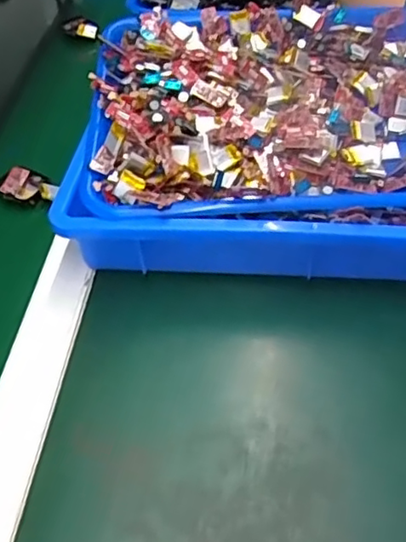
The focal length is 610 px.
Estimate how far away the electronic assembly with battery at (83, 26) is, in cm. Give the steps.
Opposite edges: (62, 25), (99, 31)
Real span ≈ 4.7 cm
Span in the image = √((99 − 62)² + (31 − 25)²) = 37 px
Distance = focal length × real span / span in the image = 610 × 4.7 / 37 = 77.5 cm
